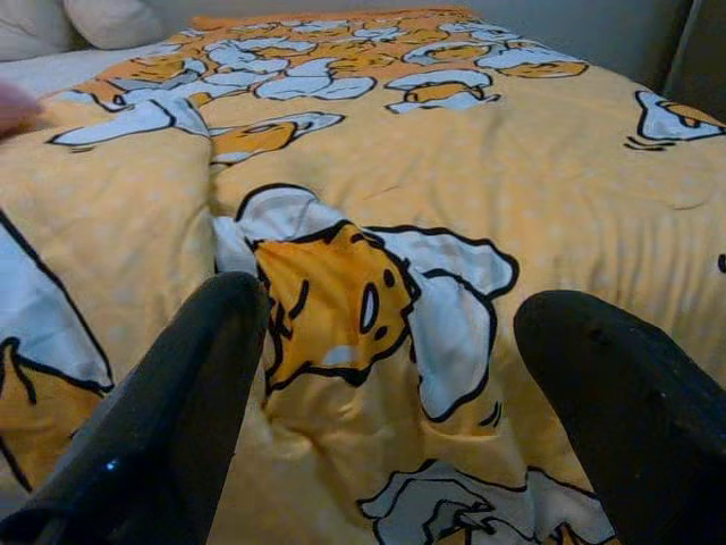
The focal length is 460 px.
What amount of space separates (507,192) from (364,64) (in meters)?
0.527

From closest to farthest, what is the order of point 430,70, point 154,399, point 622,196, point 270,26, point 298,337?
point 154,399 → point 298,337 → point 622,196 → point 430,70 → point 270,26

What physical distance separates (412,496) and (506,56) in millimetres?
711

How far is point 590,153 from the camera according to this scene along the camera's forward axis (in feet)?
1.467

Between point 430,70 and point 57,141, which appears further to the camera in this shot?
point 430,70

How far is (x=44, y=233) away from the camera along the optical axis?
354 millimetres

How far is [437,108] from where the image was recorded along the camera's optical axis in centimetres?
52.7

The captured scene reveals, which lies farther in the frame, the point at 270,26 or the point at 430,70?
the point at 270,26

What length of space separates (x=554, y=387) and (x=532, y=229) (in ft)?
0.981

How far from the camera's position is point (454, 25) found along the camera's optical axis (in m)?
1.110

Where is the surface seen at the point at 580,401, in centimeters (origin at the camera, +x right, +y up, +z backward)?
(4.0, -2.4, -8.4)

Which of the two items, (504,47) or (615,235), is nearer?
(615,235)

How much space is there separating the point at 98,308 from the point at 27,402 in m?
0.094

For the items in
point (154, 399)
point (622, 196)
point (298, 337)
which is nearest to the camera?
point (154, 399)

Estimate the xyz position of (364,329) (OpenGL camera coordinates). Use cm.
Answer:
(0.3, -4.1, -32.3)

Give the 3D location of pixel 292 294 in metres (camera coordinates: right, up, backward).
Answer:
(-0.048, -0.017, -0.329)

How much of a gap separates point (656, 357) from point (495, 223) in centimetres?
31.8

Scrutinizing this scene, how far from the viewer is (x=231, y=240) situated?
347mm

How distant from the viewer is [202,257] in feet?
1.084

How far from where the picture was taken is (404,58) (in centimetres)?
84.0

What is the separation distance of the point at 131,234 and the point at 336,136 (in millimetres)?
252

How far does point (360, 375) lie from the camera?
327 mm

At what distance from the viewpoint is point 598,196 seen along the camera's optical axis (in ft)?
1.288
